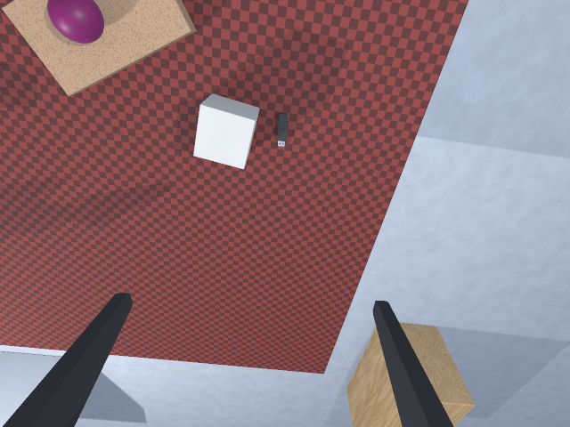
camera depth of the plug at (x=282, y=129) (m): 0.337
viewer distance to the ball at (x=77, y=20) (m): 0.239
real distance the ball at (x=77, y=20) to the cube at (x=225, y=131) (m): 0.143
